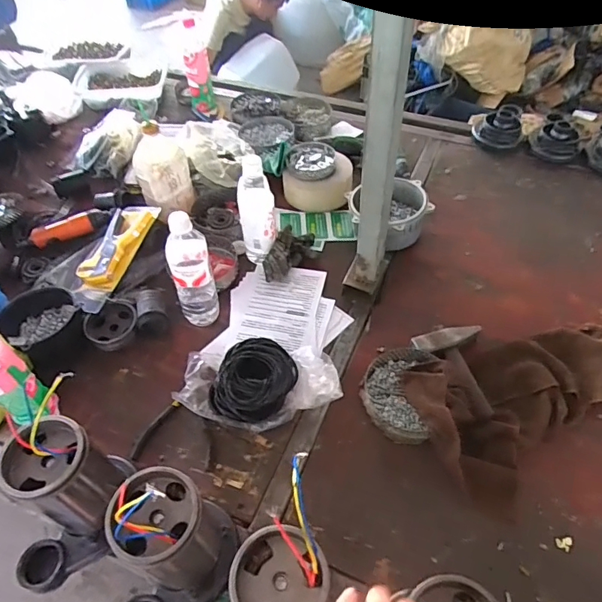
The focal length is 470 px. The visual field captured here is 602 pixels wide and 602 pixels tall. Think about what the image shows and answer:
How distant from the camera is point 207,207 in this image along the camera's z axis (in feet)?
3.39

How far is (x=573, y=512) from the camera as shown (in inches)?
25.31

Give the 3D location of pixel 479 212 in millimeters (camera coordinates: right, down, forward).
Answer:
(386, -191, 1020)

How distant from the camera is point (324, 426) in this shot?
71.6 cm

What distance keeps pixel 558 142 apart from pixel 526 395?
0.70 m

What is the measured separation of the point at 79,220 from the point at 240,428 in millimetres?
581

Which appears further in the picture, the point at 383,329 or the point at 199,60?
the point at 199,60

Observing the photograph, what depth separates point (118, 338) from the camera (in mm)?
828

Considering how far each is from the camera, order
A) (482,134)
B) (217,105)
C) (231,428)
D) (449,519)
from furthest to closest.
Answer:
1. (217,105)
2. (482,134)
3. (231,428)
4. (449,519)

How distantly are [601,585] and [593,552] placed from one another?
37mm

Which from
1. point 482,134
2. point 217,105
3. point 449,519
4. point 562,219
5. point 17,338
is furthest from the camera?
point 217,105

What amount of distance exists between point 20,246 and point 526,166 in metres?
1.14

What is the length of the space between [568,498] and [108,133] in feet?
3.95

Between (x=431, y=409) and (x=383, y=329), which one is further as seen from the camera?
(x=383, y=329)

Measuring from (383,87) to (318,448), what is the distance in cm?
49.9

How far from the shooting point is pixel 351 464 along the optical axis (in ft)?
2.23

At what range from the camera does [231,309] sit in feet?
2.86

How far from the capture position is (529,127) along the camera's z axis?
113.6cm

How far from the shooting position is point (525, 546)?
2.003ft

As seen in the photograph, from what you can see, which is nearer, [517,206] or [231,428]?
[231,428]

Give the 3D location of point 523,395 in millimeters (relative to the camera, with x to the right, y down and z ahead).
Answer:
(349, 148, 739)

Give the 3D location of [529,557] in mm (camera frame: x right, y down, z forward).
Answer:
(291, 327, 602)

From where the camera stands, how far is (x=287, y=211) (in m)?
1.04
